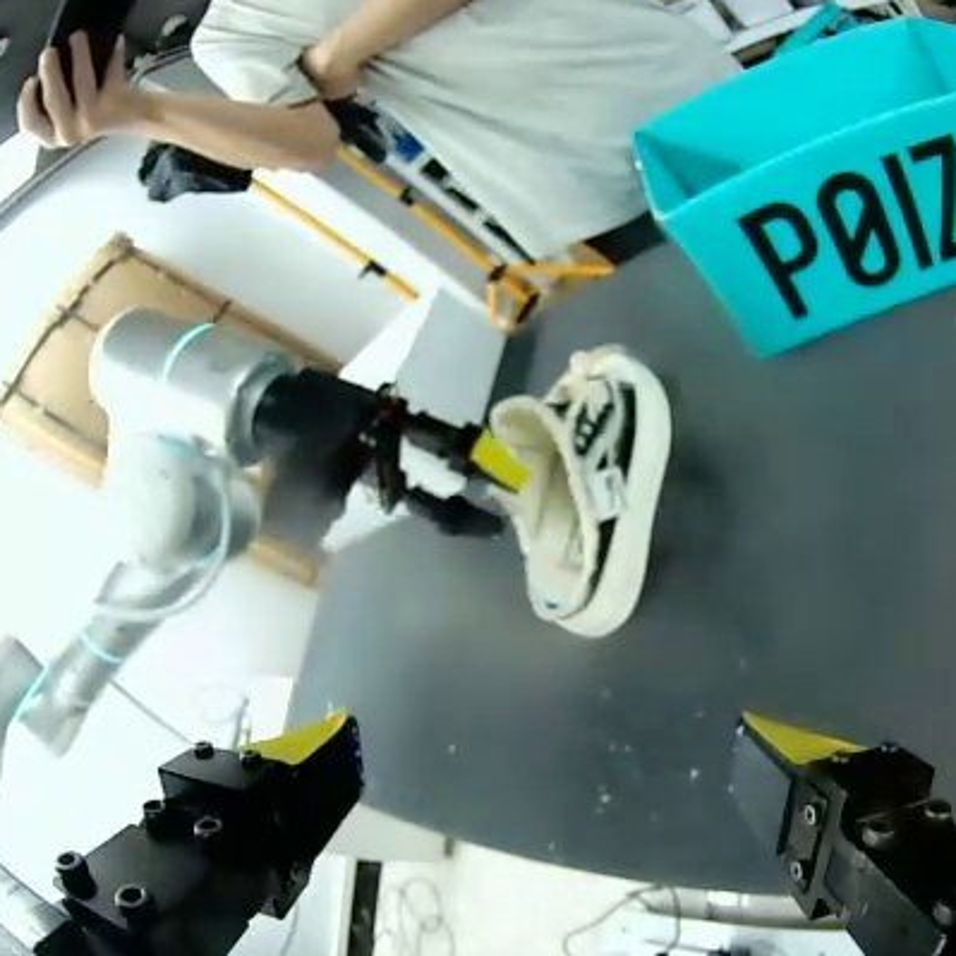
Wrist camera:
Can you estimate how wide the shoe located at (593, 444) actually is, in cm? 12.5 cm
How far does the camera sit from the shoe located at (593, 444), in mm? 369 mm
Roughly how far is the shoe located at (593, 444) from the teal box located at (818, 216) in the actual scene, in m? 0.240 m
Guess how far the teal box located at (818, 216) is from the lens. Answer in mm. 254 mm
